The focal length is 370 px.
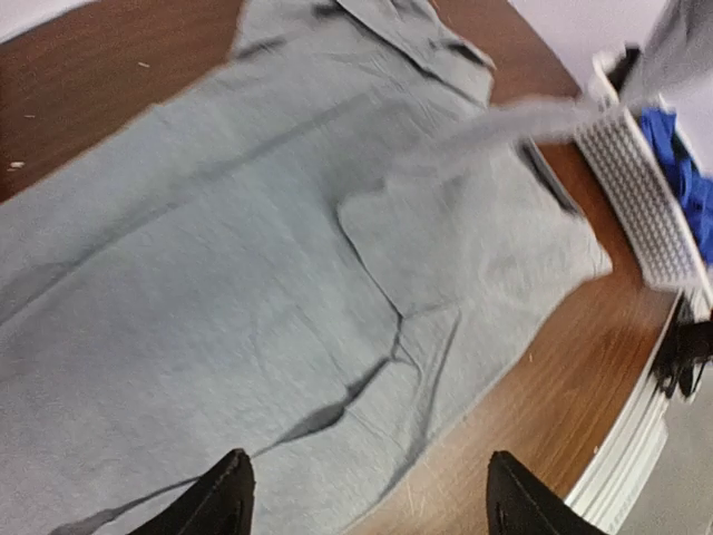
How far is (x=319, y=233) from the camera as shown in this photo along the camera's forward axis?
268 millimetres

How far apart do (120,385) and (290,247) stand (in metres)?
0.148

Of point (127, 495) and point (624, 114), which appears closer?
point (127, 495)

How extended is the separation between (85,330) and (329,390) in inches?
6.69

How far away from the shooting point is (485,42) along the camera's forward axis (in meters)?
0.430

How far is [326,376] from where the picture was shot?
0.805ft

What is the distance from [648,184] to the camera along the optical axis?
35.5 centimetres

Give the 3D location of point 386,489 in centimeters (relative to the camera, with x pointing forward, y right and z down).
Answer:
(24.4, 1.5, 15.3)

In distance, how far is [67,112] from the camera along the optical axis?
0.221 metres

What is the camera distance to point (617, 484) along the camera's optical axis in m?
0.333

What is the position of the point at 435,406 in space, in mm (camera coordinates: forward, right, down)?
(267, 52, 95)

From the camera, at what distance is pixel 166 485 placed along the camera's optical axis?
190mm

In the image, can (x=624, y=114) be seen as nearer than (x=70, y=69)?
No

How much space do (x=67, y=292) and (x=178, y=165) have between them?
0.120 metres

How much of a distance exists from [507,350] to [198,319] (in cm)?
23.7

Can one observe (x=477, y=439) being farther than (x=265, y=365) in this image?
Yes

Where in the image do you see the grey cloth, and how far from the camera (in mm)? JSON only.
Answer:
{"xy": [245, 290], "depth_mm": 240}

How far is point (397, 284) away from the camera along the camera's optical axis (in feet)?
0.909
